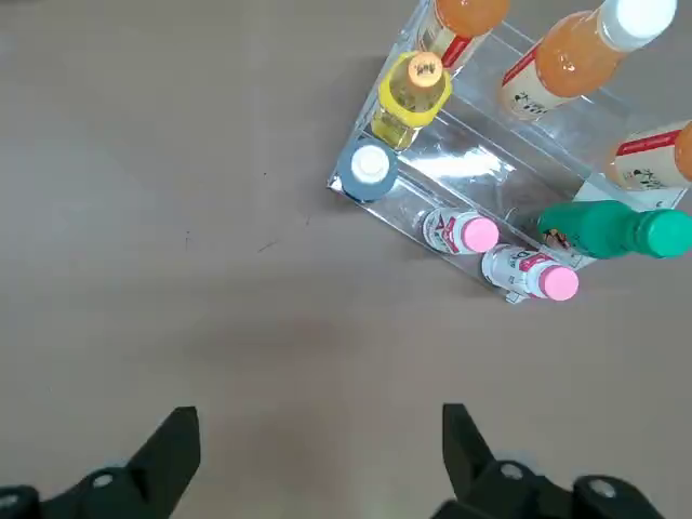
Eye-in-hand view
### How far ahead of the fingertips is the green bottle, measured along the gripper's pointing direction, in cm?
28.0

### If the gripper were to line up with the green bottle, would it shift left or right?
right

